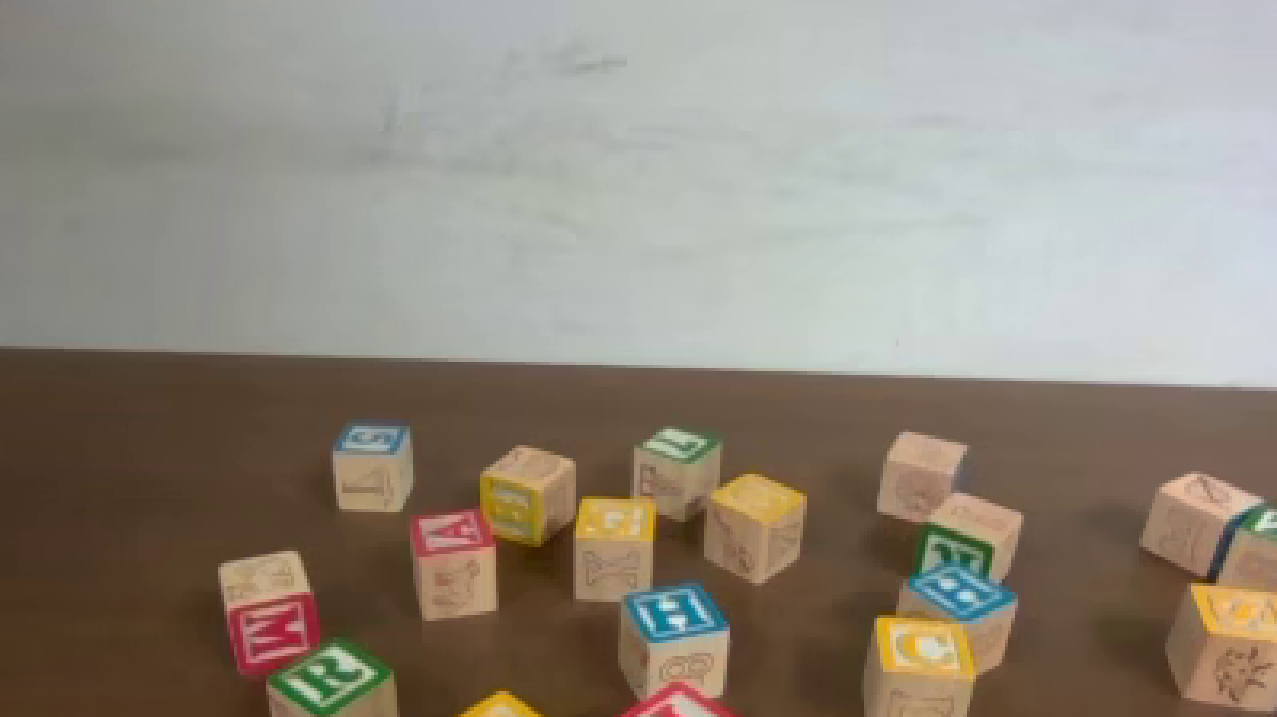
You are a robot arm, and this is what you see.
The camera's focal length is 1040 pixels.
A grasp on the yellow-faced wooden cube at [756, 507] requires a jaw opening of about 4 cm.
